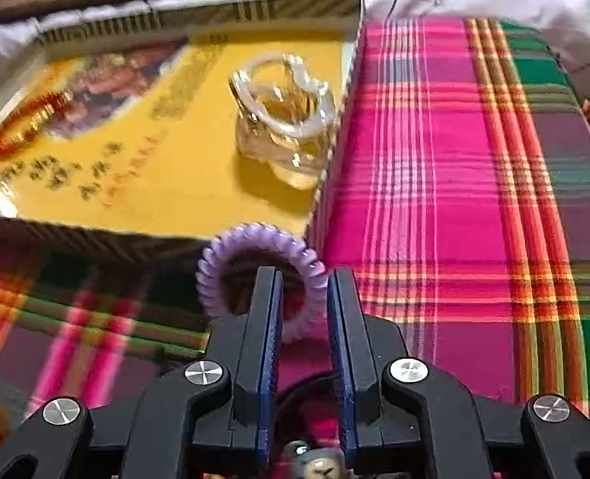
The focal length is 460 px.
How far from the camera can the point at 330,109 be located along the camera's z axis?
213 mm

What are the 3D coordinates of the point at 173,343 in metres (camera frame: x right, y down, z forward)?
(-0.053, 0.047, 0.196)

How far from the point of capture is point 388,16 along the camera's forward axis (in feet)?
1.53

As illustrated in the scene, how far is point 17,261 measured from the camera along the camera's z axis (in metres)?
0.24

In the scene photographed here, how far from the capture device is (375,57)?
304 millimetres

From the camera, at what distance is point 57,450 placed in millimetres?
58

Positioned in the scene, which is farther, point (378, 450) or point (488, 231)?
point (488, 231)

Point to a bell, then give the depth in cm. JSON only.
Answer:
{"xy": [316, 471], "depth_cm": 14.2}

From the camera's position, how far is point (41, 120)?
0.31 metres

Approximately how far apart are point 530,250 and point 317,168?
0.11m

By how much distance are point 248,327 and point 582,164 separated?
21.2cm

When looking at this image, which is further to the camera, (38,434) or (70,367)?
(70,367)

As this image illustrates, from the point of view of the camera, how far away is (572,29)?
0.42 meters

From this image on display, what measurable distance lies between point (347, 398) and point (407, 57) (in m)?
0.28

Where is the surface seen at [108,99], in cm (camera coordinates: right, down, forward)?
(-14.3, -10.2, 32.0)

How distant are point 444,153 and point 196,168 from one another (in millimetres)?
138

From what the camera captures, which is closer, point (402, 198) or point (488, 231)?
point (488, 231)

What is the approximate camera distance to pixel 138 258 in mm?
209

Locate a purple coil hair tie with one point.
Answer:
[263,268]
